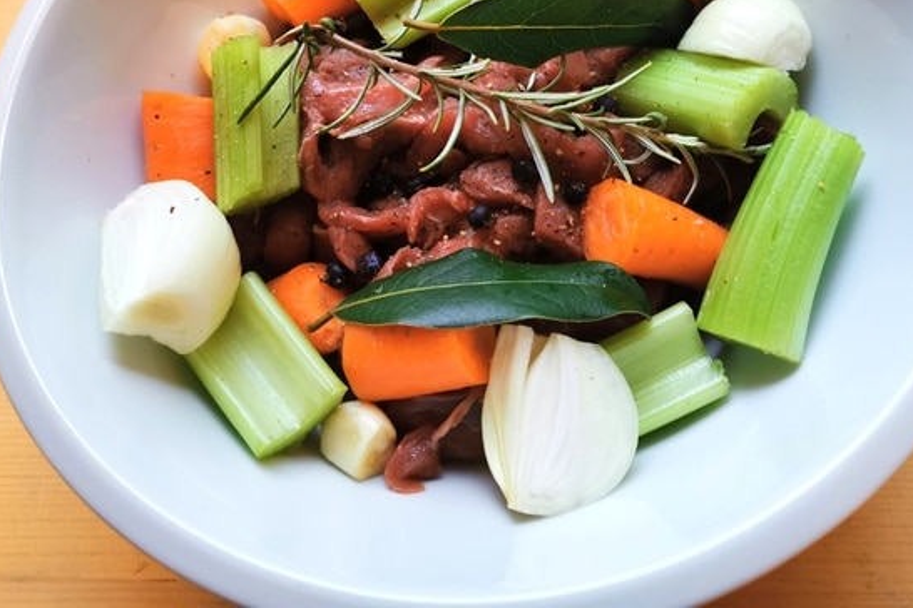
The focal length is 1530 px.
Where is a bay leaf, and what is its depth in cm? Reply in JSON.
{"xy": [494, 293], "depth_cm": 39.8}
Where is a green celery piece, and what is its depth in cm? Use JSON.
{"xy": [781, 241], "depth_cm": 40.5}
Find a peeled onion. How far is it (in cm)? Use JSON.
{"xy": [555, 421], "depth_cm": 39.7}
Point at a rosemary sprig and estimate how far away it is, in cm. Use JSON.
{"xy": [495, 106], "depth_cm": 42.4}
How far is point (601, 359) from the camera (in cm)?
40.5
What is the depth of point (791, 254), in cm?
40.4
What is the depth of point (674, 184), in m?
0.426
